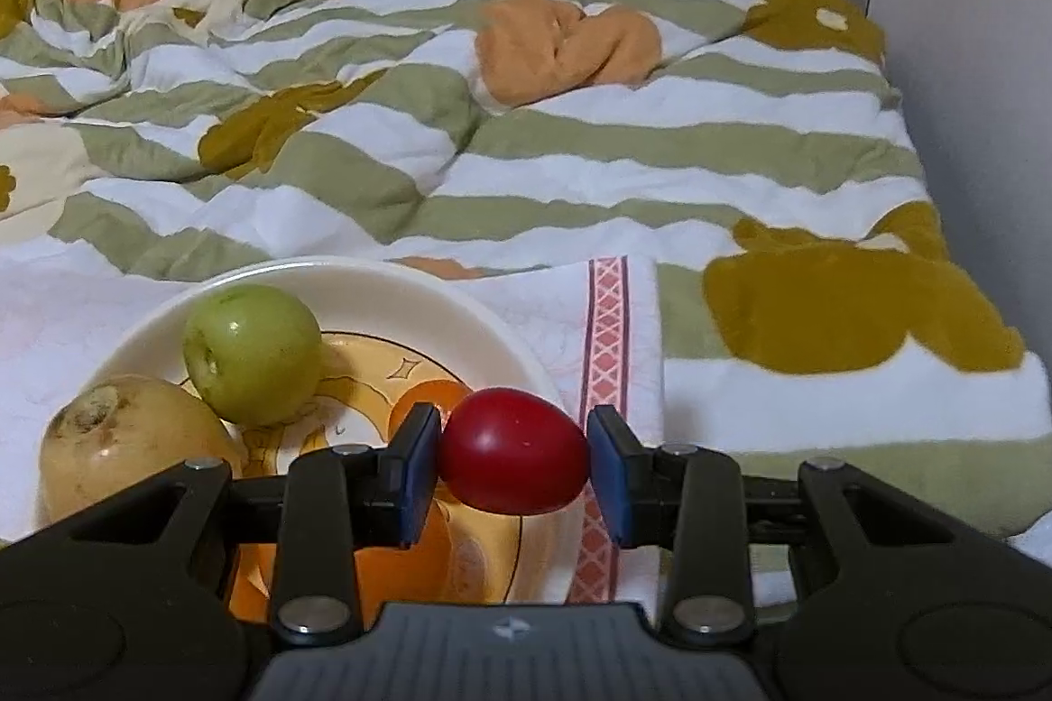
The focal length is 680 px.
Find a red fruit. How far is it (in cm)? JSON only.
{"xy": [512, 456], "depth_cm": 12.7}
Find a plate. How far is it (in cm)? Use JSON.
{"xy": [397, 329], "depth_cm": 26.7}
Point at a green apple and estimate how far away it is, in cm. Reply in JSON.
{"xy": [252, 342], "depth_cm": 22.2}
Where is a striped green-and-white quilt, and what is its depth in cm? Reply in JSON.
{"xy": [462, 106], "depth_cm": 68.8}
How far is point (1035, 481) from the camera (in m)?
0.30
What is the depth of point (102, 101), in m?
0.82
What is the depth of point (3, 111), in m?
0.77
